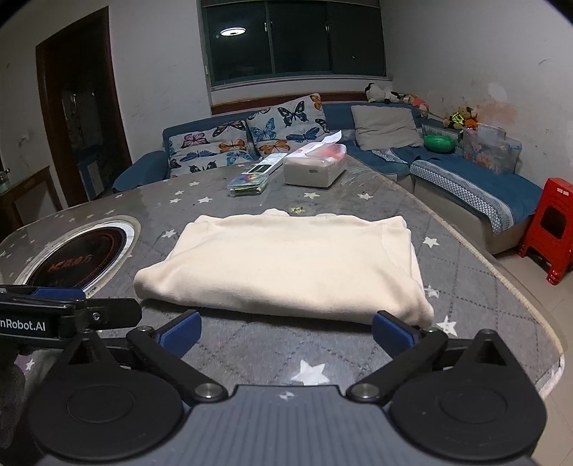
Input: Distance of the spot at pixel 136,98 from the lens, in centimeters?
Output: 171.0 centimeters.
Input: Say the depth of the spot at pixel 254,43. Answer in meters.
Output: 2.225 meters.
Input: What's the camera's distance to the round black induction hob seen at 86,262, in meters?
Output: 0.349 meters.
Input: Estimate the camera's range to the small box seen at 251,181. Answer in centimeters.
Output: 47.3 centimeters.
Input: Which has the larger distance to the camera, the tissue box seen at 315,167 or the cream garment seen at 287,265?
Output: The tissue box.
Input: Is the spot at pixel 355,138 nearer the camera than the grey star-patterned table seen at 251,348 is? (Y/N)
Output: N.
